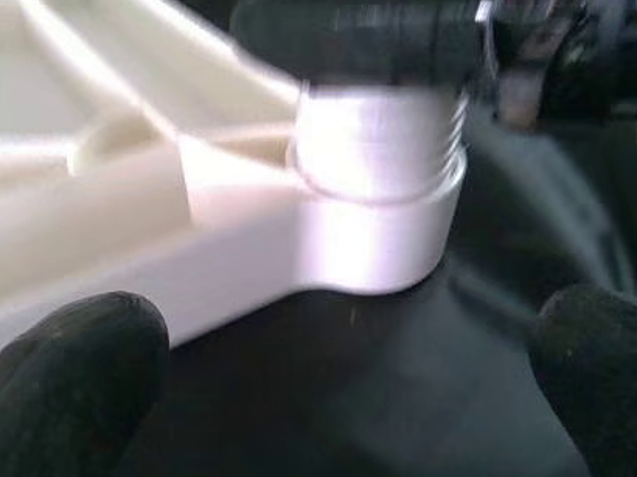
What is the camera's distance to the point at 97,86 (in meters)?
0.25

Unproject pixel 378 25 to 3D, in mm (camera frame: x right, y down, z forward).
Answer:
(13, -46, 139)

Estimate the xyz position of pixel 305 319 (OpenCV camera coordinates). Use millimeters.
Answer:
(-4, 25, 195)

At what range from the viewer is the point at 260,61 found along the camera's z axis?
0.16 meters

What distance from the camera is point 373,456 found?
15.9 centimetres

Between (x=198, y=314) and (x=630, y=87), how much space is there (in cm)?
12.1

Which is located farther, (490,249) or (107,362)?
(490,249)

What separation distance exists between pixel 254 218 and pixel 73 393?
0.11 m

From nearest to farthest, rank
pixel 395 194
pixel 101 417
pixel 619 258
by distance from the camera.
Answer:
pixel 101 417
pixel 395 194
pixel 619 258

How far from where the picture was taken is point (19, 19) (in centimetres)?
30.4

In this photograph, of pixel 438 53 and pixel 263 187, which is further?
pixel 263 187

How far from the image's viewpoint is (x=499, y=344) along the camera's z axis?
7.39 inches

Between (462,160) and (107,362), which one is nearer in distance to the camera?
(107,362)

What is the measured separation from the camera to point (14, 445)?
60 mm

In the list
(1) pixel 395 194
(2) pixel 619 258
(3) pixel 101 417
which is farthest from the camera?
(2) pixel 619 258

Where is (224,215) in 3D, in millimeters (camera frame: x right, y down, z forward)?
(-28, -7, 186)

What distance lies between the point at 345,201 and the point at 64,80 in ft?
0.53

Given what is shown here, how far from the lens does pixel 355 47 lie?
0.14 m

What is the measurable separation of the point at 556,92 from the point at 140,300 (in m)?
0.10

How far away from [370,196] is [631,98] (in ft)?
0.23

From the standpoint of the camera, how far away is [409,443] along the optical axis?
0.16 m

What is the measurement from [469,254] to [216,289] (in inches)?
3.51

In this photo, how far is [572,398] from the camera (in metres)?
0.09
